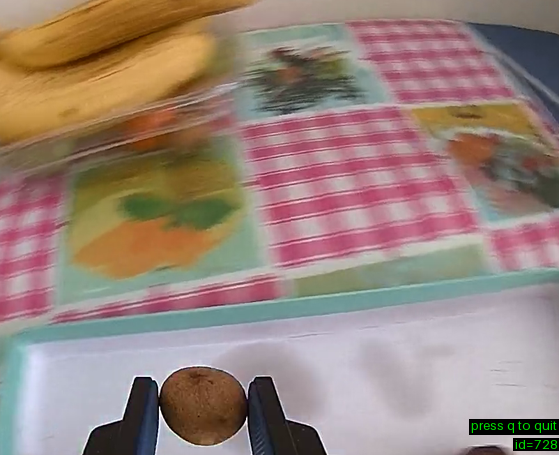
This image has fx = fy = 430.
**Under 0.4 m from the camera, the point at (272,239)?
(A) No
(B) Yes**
B

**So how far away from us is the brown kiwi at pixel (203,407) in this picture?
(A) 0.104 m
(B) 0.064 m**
A

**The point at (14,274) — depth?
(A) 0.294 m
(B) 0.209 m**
B

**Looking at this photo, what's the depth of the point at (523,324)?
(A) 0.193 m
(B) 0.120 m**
A

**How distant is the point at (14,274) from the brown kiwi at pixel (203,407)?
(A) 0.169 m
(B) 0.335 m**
A

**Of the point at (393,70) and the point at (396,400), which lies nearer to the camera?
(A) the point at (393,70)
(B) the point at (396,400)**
B

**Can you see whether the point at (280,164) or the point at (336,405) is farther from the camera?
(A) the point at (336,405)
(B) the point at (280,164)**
B

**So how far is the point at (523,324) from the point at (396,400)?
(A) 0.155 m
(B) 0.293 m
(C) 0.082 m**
C

